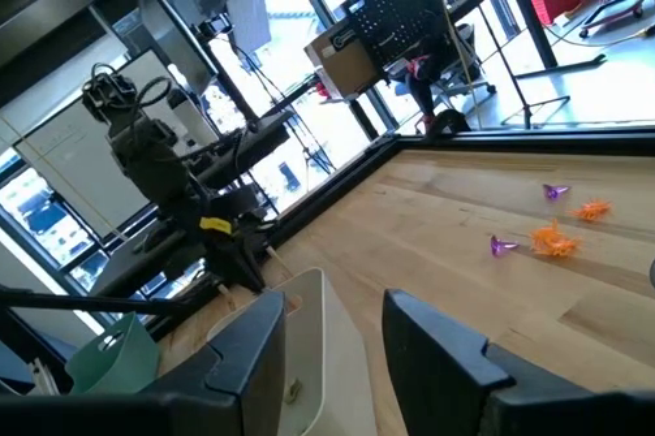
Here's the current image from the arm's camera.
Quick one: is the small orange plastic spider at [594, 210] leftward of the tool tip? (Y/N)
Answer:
N
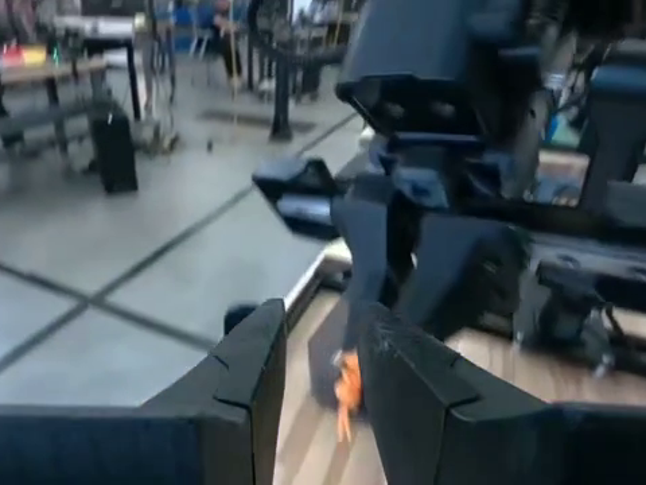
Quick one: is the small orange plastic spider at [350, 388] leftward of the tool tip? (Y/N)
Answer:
N
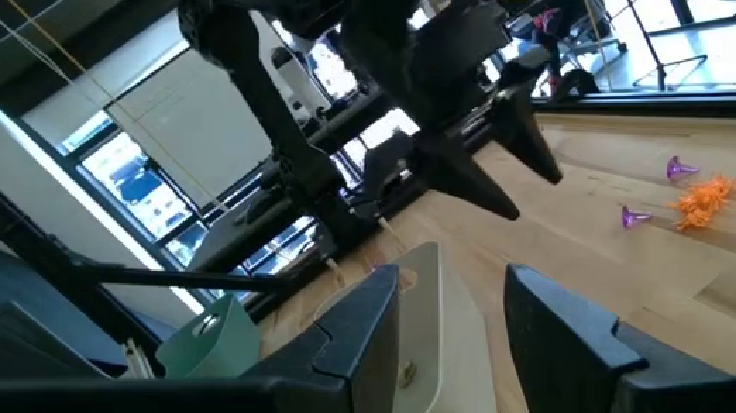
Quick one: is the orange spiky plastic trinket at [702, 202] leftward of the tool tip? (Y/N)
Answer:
N
